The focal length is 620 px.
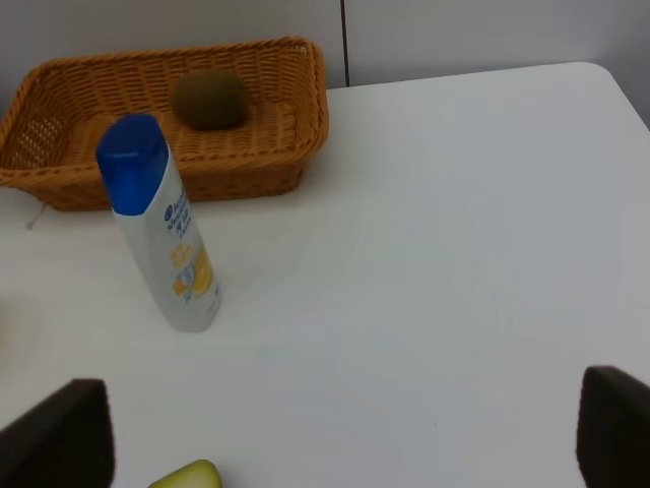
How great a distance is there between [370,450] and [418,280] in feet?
0.49

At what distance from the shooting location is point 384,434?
0.41 metres

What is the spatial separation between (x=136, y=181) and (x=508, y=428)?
279mm

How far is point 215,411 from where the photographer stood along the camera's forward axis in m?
0.43

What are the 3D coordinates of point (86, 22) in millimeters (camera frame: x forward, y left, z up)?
(665, 256, 237)

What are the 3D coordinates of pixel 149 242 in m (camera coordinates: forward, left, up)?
(0.390, 0.112, 0.002)

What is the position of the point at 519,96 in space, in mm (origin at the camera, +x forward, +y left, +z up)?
(668, -206, 160)

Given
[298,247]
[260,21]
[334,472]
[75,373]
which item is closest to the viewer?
[334,472]

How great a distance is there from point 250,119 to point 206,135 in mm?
50

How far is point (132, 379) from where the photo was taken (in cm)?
45.3

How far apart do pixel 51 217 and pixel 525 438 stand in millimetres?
455

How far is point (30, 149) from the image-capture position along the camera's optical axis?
0.59 meters

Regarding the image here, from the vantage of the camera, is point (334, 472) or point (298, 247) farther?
point (298, 247)

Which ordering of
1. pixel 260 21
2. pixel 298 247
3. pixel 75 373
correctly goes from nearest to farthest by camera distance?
pixel 75 373
pixel 298 247
pixel 260 21

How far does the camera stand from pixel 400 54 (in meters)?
0.70

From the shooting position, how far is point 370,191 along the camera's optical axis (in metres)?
0.58

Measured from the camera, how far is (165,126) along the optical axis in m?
0.67

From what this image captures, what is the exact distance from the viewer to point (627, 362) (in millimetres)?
430

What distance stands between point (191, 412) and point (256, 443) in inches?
2.11

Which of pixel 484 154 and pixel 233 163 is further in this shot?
pixel 484 154

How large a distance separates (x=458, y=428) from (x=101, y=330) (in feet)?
0.92

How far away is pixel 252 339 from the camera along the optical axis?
468 millimetres

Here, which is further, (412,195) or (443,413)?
(412,195)
